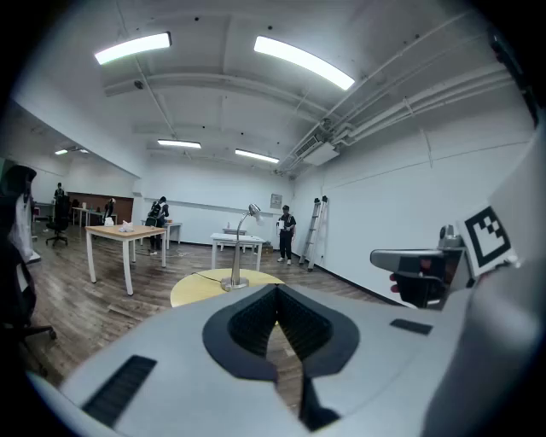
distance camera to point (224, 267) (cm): 266.4
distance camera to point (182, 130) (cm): 283.8
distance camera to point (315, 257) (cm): 343.6
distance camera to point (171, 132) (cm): 270.0
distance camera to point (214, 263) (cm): 190.0
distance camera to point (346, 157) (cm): 273.8
